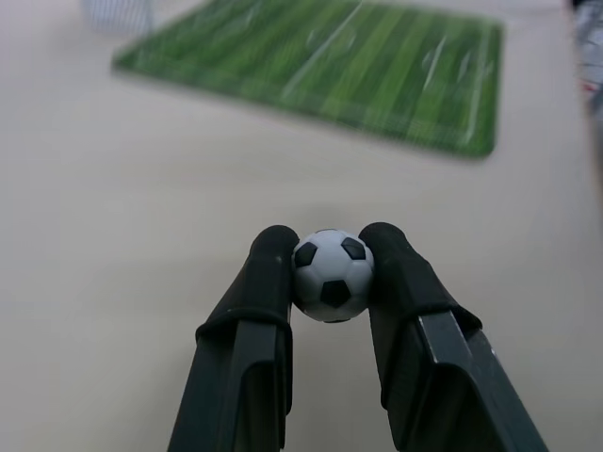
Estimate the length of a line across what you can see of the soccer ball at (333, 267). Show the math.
Real size ≈ 2.1 cm
Edge pixels: (331, 229), (337, 321)
Size in pixels = √((337 − 331)² + (321 − 229)²) = 92 px
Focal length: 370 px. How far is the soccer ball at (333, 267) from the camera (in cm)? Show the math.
Distance = focal length × real size ÷ size in pixels = 370 × 2.1 ÷ 92 = 8.4 cm
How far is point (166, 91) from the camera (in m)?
0.233
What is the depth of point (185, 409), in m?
0.052
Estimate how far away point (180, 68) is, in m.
0.253
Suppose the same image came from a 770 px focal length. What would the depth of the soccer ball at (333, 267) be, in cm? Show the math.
Distance = focal length × real size ÷ size in pixels = 770 × 2.1 ÷ 92 = 17.6 cm
